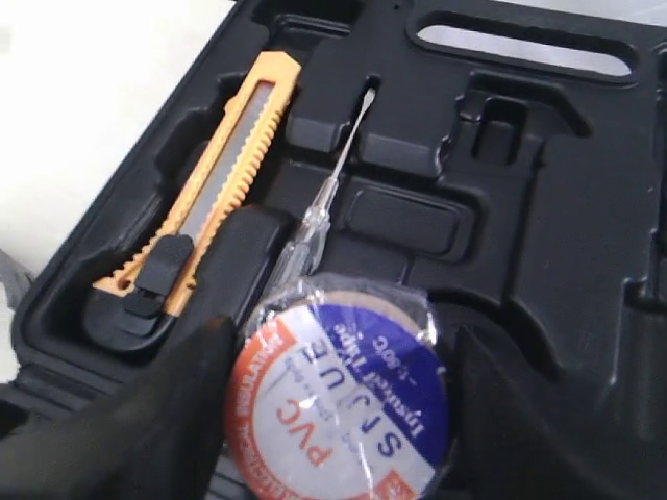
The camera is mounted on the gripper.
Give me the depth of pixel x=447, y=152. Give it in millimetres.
202 mm
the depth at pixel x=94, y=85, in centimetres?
25.4 cm
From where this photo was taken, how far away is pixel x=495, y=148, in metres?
0.210 m
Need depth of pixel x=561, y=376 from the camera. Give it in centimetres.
15.1 cm
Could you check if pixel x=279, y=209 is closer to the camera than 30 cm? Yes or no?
yes
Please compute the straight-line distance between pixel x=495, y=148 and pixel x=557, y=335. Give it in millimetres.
84 mm
